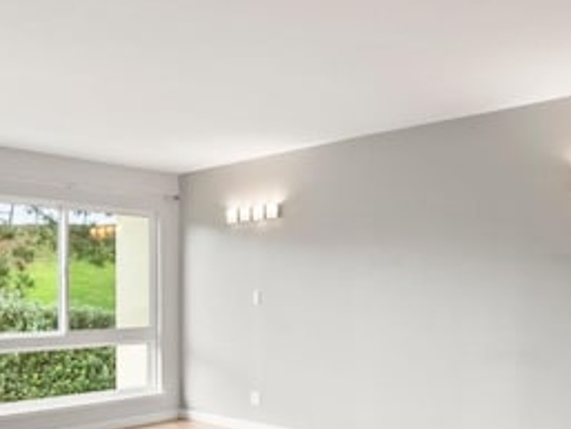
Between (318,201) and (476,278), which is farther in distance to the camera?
(318,201)

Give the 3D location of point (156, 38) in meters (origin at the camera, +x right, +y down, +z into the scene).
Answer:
(-0.64, -0.87, 3.58)

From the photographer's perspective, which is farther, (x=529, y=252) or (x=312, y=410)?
(x=312, y=410)

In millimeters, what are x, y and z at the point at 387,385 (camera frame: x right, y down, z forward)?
(839, 1398, 5077)

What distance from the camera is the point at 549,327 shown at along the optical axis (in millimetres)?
4138

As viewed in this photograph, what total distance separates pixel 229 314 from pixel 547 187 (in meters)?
3.45

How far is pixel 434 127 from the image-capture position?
5.05 meters

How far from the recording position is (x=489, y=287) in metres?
4.51

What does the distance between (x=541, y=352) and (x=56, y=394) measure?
4.55 m

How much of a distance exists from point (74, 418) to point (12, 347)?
0.88m

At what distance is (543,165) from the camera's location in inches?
171

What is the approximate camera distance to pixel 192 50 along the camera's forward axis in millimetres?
3711

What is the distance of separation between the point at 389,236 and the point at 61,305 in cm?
319

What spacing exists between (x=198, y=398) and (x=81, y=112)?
324 centimetres

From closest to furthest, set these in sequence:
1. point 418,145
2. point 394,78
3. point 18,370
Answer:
point 394,78 < point 418,145 < point 18,370

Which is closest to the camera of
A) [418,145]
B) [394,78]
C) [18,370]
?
[394,78]

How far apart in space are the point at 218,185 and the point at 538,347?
3771 mm

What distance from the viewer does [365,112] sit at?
4849mm

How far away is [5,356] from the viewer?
6022mm

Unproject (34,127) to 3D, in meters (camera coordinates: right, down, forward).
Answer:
(-1.92, -0.63, 5.44)

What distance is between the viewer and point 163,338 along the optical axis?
691 cm

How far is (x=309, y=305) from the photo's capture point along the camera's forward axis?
18.9ft

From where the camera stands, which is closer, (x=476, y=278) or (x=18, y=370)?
(x=476, y=278)
